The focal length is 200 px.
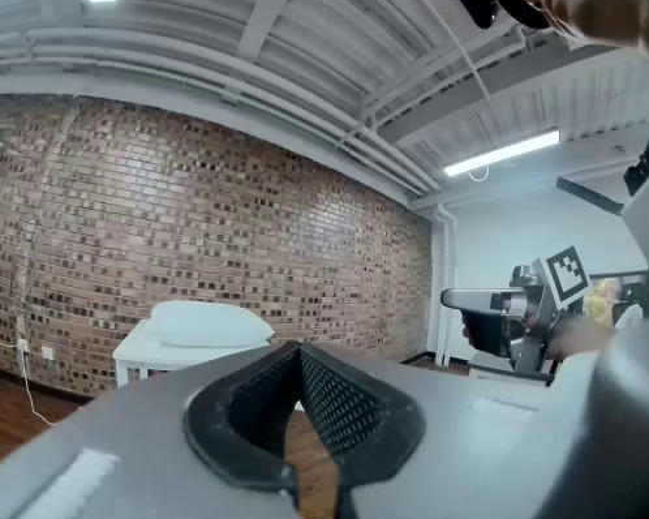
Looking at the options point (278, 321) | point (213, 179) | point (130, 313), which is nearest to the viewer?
point (130, 313)

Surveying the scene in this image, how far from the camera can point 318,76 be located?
1396 mm

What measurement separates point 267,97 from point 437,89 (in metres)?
1.361

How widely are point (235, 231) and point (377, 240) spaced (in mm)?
1682

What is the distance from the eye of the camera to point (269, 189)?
1.568 m

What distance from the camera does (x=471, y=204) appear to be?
280.1cm

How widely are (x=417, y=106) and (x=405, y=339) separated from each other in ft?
9.821

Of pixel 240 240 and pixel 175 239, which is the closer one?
pixel 175 239

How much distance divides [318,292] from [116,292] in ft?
5.289

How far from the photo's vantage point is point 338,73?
1.374m

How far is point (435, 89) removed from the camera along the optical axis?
1183mm

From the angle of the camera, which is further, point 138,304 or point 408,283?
point 408,283

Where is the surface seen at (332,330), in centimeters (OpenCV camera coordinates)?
(9.4, 71.1, 192.7)

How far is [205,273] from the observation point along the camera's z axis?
1237mm

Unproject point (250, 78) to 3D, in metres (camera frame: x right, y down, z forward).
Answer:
(-0.543, -1.463, 1.152)

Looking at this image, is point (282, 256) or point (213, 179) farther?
point (282, 256)

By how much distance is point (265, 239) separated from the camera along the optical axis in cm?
153.2

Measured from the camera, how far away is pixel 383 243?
2.497m

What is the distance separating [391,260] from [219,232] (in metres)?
2.103

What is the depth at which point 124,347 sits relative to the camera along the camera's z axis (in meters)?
0.577

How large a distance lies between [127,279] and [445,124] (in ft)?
9.856

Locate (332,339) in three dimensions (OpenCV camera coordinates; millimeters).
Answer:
(97, 806, 1921)

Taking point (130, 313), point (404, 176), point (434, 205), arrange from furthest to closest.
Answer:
point (434, 205) → point (404, 176) → point (130, 313)
